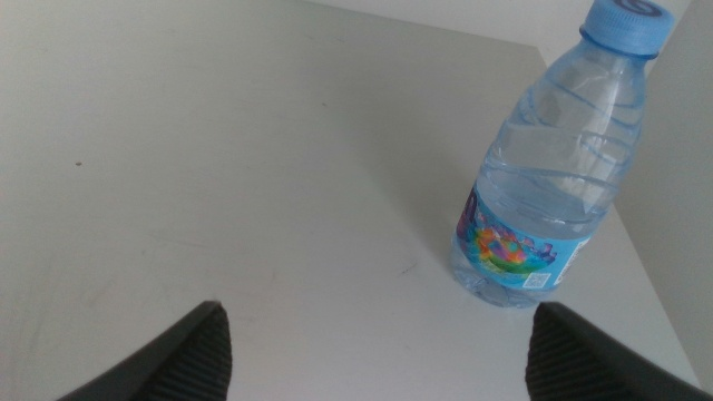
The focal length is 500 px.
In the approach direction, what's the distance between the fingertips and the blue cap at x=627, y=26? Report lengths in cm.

Approximately 10.6 centimeters.

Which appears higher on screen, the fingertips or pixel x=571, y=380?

The fingertips.

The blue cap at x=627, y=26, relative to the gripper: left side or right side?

Right.

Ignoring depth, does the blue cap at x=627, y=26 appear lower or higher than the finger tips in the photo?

Higher.

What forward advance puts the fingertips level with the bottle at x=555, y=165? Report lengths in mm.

Approximately 120 millimeters.

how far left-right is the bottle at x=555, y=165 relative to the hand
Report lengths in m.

Right: 0.083 meters.

